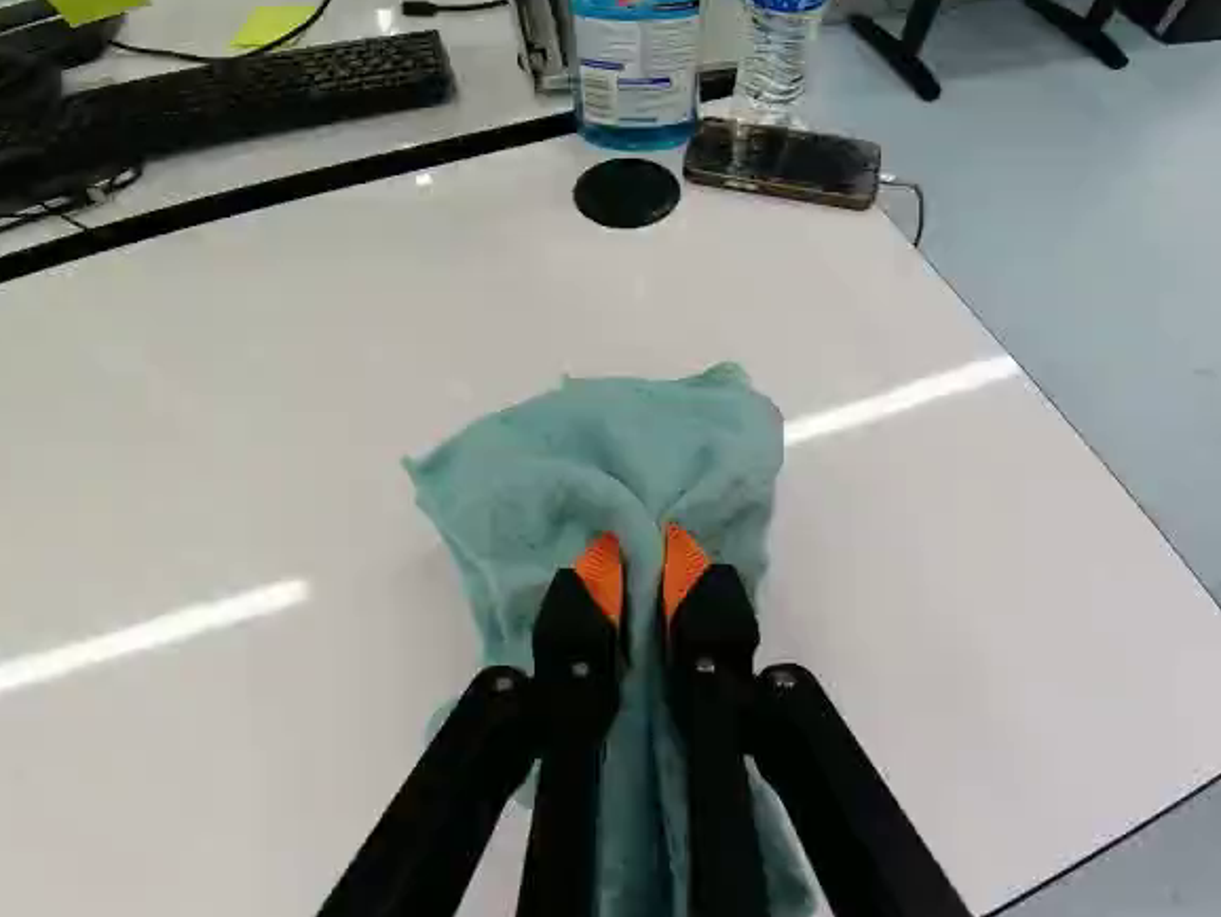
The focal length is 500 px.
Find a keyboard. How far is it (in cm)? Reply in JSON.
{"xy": [104, 129], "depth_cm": 42.3}
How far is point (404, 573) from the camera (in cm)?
28.1
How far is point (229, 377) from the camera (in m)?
0.342
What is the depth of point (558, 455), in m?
0.167
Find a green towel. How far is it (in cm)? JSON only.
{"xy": [592, 457], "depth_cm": 16.5}
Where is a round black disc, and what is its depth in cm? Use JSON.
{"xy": [626, 191], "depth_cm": 42.3}
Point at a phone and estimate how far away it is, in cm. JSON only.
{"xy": [734, 155], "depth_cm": 43.0}
